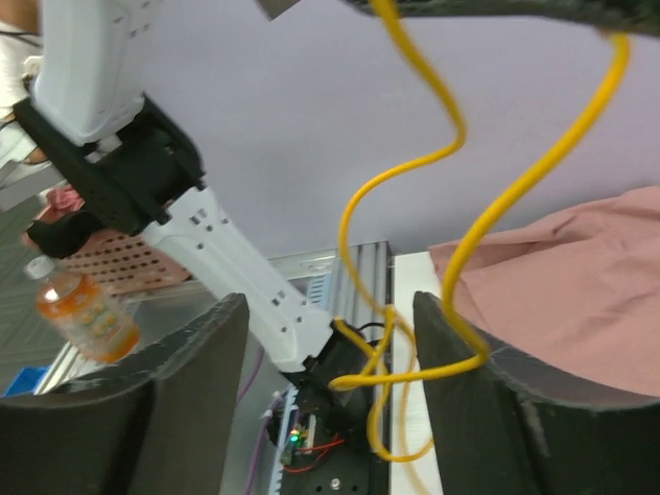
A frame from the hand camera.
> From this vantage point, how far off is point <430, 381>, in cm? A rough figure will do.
Around 12 cm
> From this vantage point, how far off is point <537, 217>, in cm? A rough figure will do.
Around 71 cm
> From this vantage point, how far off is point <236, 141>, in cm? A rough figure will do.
Around 69 cm
